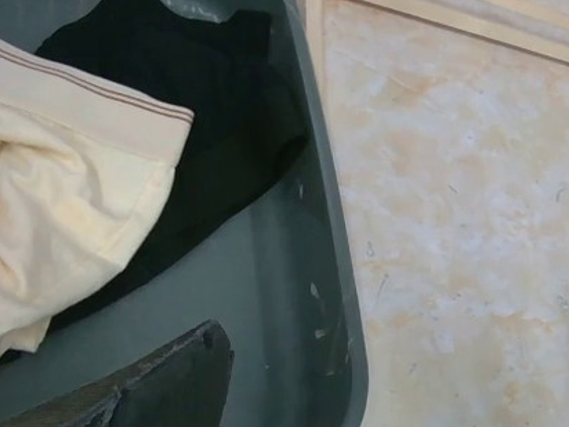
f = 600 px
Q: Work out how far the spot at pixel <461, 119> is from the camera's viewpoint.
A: 468 millimetres
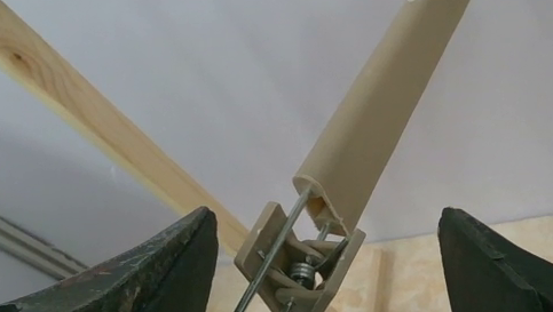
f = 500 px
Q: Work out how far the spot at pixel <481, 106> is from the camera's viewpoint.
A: 486 millimetres
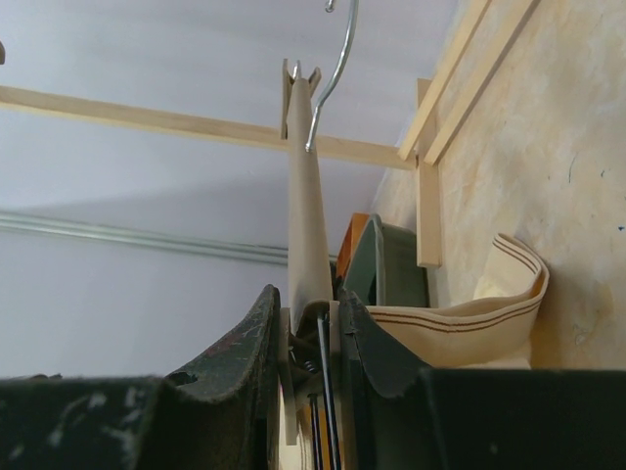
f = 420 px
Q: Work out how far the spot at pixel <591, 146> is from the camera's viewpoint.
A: 235 millimetres
